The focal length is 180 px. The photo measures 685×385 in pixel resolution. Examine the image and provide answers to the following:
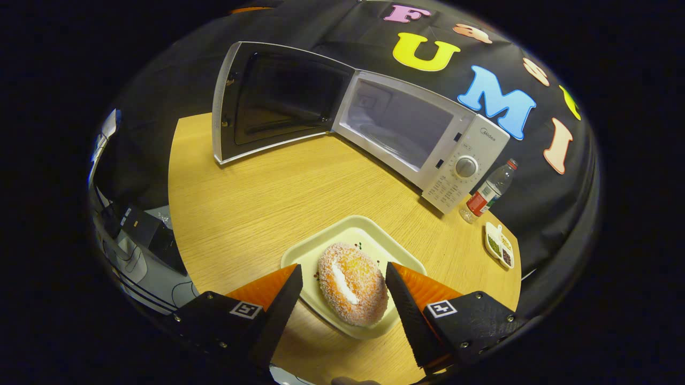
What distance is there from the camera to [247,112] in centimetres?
20.0

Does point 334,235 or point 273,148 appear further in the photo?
point 273,148

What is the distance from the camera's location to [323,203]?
0.25 m

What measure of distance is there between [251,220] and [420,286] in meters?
0.20

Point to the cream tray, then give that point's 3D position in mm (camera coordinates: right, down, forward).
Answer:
[318,249], at (-31, 72, 194)

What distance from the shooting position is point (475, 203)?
341mm

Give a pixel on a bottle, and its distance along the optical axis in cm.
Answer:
(489, 190), 30.3 cm

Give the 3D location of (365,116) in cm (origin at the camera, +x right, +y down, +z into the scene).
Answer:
(5.8, -24.1, 40.6)

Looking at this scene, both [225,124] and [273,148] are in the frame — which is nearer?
[225,124]

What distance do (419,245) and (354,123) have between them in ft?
1.24

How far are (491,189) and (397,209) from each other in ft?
0.85

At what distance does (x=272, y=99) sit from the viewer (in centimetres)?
22.2

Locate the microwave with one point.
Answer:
[423,139]

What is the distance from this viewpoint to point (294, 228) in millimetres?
203

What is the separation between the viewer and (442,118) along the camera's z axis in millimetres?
280

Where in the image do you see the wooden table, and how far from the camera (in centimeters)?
[257, 198], 21.5 centimeters

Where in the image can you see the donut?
(352, 283)

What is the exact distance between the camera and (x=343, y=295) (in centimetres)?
12.2

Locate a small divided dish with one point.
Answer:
[499, 245]

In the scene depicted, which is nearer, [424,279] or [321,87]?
[424,279]

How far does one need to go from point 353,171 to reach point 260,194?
0.653ft

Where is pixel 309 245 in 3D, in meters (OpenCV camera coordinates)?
(-0.040, 0.064, 0.185)

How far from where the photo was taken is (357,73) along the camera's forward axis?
1.098 ft
